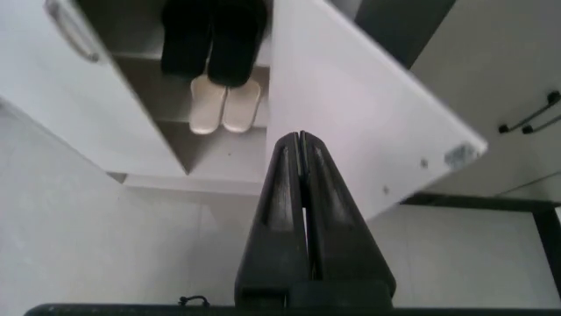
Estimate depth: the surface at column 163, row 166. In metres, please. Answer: Somewhere near 0.847 metres.
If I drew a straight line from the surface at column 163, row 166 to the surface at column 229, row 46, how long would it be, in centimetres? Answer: 46.3 centimetres
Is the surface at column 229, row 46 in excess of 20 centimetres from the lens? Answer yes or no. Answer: yes
